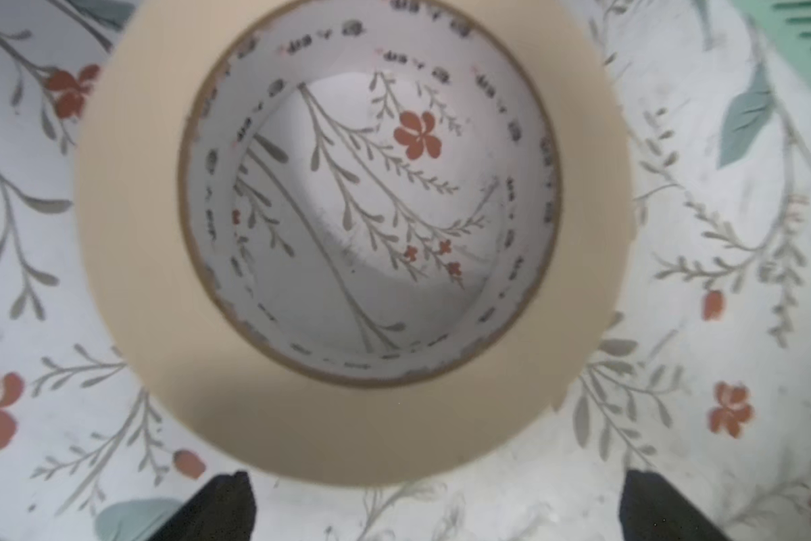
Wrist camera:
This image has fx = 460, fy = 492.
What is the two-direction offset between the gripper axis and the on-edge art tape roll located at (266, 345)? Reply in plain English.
The alignment correction needed for the on-edge art tape roll located at (266, 345) in the tool frame is 1.3 inches left and 1.2 inches up.
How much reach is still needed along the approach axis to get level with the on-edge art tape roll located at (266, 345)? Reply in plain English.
Counting only the direction the gripper points, the on-edge art tape roll located at (266, 345) is ahead of the jaw tips by 0.4 inches.
